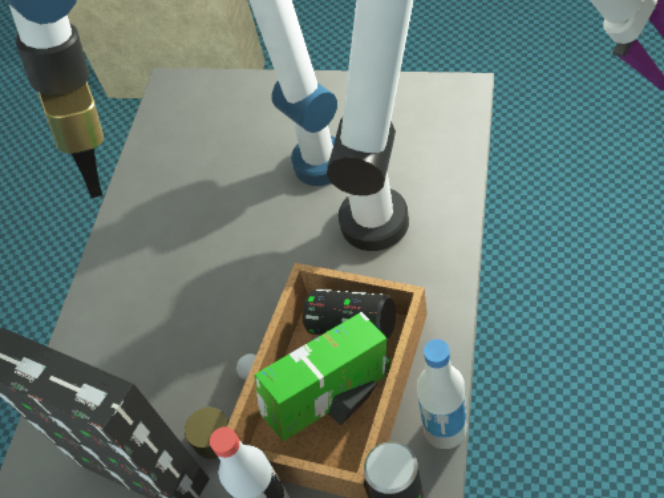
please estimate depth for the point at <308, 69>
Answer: 49.9 inches.
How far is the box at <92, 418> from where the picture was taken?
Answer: 35.9 inches.
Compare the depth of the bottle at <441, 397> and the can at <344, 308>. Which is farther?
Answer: The can.
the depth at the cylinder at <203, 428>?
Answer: 46.1 inches.
